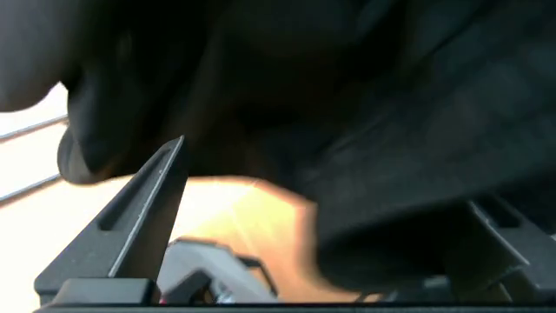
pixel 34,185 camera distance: 34 in.
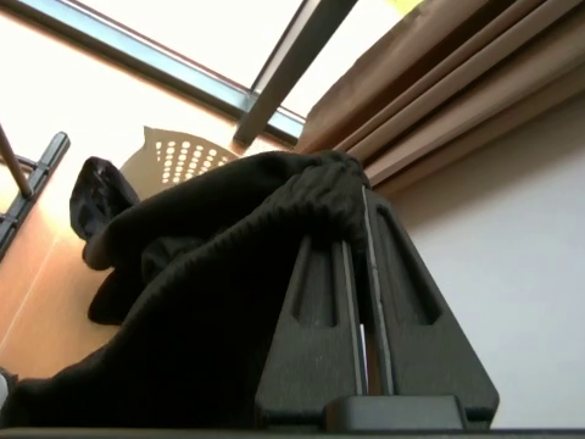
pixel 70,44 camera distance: 50 in.
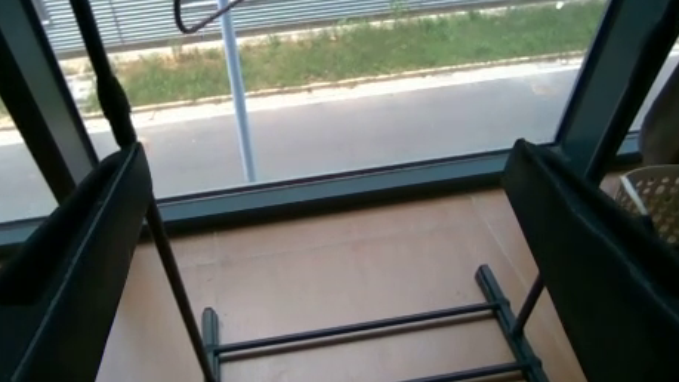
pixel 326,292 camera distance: 42 in.
